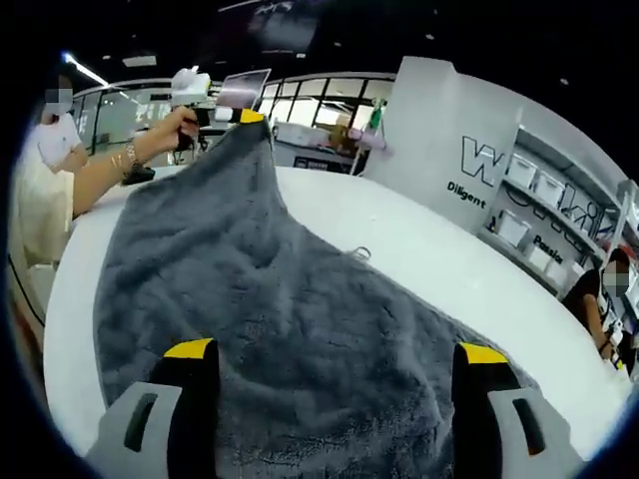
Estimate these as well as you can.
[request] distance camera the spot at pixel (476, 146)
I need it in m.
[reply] roughly 1.854 m
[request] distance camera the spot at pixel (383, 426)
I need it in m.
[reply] roughly 0.098 m
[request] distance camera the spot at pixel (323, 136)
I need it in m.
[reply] roughly 2.449 m
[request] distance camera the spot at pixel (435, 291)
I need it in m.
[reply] roughly 0.280 m
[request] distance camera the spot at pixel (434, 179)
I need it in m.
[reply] roughly 2.292 m
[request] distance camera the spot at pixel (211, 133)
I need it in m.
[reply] roughly 0.551 m
